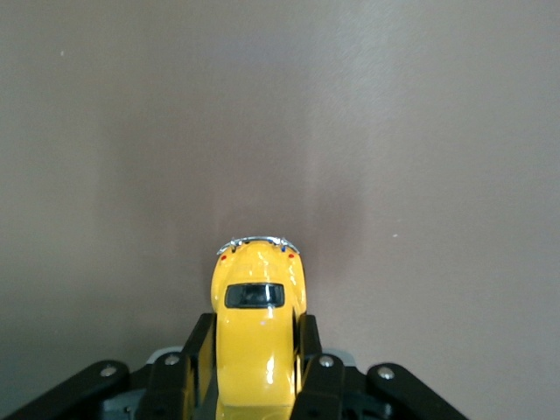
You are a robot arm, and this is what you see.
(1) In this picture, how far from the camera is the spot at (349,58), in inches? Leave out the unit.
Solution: 7.0
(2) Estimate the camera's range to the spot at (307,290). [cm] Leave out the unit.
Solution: 18.4
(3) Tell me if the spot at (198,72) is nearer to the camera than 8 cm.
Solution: nope
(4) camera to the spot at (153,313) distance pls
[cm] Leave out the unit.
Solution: 18.5
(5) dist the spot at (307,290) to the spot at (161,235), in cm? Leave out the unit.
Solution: 8.4
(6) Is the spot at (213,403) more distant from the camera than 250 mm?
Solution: nope
